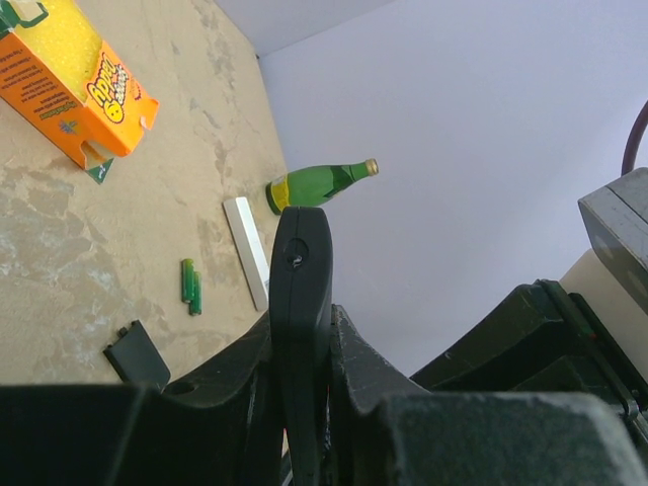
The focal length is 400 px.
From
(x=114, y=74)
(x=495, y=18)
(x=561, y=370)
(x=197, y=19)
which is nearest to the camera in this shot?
(x=561, y=370)

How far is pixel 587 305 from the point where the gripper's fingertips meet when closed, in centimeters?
11.6

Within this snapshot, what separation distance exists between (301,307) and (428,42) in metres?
0.856

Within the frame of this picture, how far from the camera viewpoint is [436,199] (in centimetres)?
78.5

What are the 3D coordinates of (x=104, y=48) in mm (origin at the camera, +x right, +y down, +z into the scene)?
(-166, -146, 287)

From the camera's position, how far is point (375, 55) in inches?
32.36

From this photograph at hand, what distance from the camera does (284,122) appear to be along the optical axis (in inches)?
34.03

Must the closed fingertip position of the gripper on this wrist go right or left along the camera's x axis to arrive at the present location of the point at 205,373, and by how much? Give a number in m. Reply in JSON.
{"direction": "left", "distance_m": 0.018}

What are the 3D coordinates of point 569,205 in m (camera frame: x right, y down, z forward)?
(0.444, -0.077, 0.727)

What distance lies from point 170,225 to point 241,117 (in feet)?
1.066

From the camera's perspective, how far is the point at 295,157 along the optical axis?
2.807 ft

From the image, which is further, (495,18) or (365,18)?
(365,18)

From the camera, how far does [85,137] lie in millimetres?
273

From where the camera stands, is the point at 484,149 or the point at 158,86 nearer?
the point at 158,86

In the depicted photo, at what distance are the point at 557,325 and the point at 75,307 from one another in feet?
0.918

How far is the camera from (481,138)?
0.767 metres

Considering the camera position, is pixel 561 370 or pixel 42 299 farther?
pixel 42 299

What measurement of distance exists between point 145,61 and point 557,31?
734mm

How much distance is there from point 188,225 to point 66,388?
1.329 ft

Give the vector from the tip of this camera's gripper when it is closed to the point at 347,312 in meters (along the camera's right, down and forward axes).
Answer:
(0.044, 0.113, 0.673)

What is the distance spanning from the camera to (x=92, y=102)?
0.260m

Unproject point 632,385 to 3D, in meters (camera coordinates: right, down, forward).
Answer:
(0.109, 0.050, 0.141)

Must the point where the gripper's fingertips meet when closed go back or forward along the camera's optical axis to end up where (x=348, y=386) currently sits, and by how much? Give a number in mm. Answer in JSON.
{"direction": "back", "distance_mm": 75}

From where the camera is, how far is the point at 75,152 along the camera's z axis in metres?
0.283

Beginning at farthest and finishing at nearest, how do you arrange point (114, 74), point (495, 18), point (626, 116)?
point (495, 18)
point (626, 116)
point (114, 74)

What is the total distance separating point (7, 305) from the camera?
0.219 m

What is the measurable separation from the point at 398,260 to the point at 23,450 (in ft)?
2.585
